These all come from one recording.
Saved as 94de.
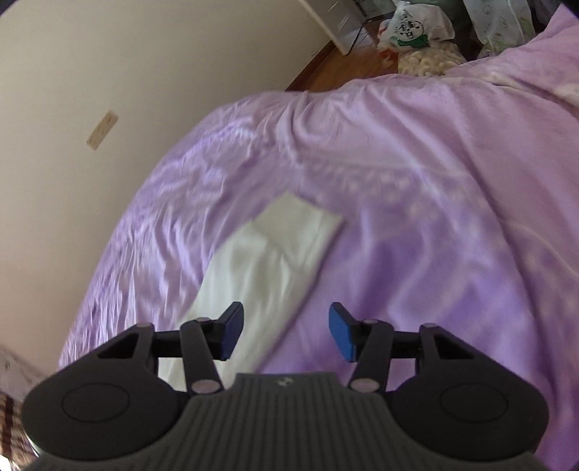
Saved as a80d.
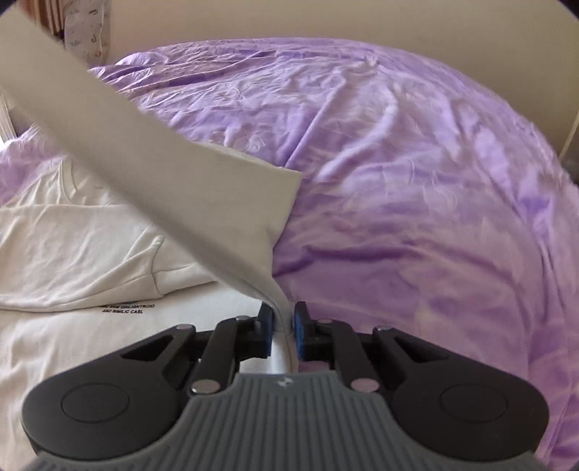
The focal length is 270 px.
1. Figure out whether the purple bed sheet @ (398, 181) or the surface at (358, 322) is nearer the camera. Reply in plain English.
Comparing how far the surface at (358, 322) and the purple bed sheet @ (398, 181) are from the camera, the nearer is the surface at (358, 322).
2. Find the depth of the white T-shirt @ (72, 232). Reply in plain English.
Relative to the camera, the white T-shirt @ (72, 232) sits at a depth of 21.9 cm.
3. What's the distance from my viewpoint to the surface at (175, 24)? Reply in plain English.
The surface at (175, 24) has a depth from the camera of 118.1 cm.
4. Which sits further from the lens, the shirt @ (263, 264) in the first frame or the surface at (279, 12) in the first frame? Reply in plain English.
Of the surface at (279, 12) in the first frame and the shirt @ (263, 264) in the first frame, the one sitting further away is the surface at (279, 12) in the first frame.
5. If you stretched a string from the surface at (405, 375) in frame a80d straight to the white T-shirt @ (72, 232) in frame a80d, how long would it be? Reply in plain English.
The surface at (405, 375) in frame a80d and the white T-shirt @ (72, 232) in frame a80d sit about 30.6 cm from each other.
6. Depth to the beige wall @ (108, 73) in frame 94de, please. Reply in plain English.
Along the camera's viewing axis, the beige wall @ (108, 73) in frame 94de is 118.6 cm out.
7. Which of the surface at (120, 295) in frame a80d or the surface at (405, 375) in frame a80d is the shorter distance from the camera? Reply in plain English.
Weighing the surface at (120, 295) in frame a80d against the surface at (405, 375) in frame a80d for camera distance, the nearer is the surface at (405, 375) in frame a80d.
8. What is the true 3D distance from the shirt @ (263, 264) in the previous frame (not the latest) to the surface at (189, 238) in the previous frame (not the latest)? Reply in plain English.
The estimated distance from the surface at (189, 238) in the previous frame (not the latest) to the shirt @ (263, 264) in the previous frame (not the latest) is 20.2 cm.
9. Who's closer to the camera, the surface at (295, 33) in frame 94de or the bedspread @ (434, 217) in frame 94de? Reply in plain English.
Of the surface at (295, 33) in frame 94de and the bedspread @ (434, 217) in frame 94de, the shallower in depth is the bedspread @ (434, 217) in frame 94de.
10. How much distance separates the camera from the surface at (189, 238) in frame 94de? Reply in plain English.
The camera is separated from the surface at (189, 238) in frame 94de by 39.6 cm.
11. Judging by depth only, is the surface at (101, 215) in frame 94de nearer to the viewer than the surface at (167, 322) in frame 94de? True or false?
false
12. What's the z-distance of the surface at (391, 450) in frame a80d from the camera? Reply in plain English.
The surface at (391, 450) in frame a80d appears at a camera distance of 3.6 cm.
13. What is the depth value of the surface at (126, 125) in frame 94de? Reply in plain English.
The distance from the camera to the surface at (126, 125) in frame 94de comes out to 138.4 cm.
